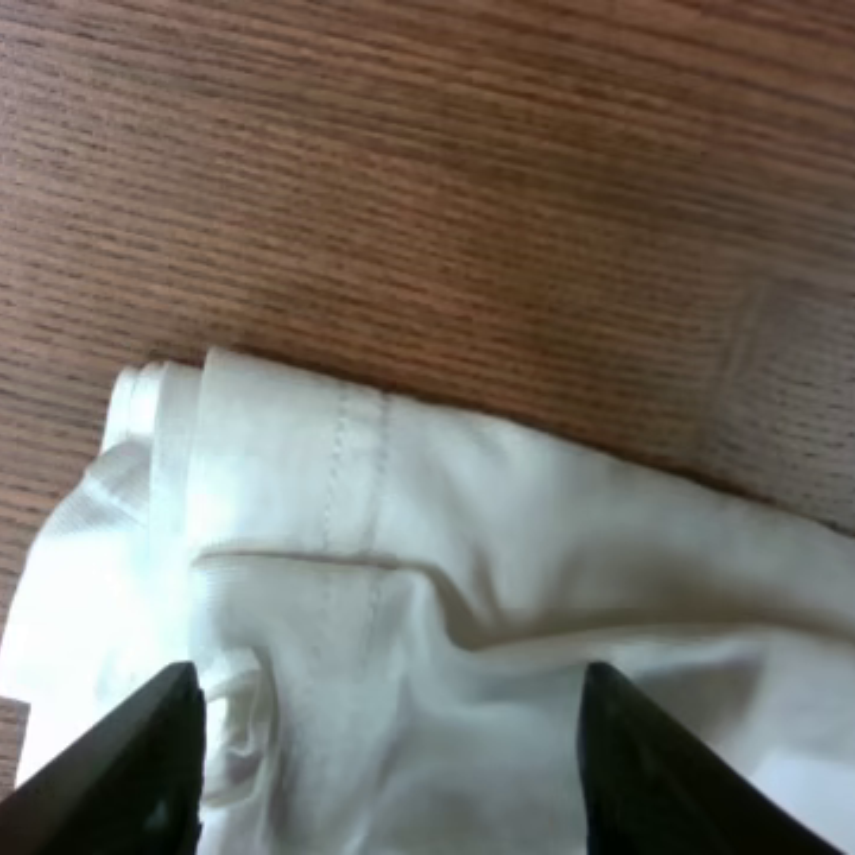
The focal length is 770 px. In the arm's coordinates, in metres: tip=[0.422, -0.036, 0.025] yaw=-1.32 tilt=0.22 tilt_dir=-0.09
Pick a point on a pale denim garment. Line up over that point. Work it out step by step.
Pale denim garment: at (336, 537)
Spot straight below the gripper: (380, 612)
Offset right in the image ≈ -0.006 m
Offset up in the image ≈ 0.012 m
Image right, in the arm's axes = (cos(yaw), sin(yaw)) = (cos(-1.32), sin(-1.32)) = (0.248, -0.969)
Image up, in the arm's axes = (-sin(yaw), cos(yaw)) = (0.969, 0.248)
Move = offset right × image right + offset up × image up = -0.006 × (0.248, -0.969) + 0.012 × (0.969, 0.248) = (0.010, 0.009) m
Goal = tip + move = (0.422, -0.036) + (0.010, 0.009) = (0.432, -0.027) m
Distance to move = √(0.010² + 0.009²) = 0.013 m
Lined up already (within 0.02 m)? 0.013 < 0.02, so yes
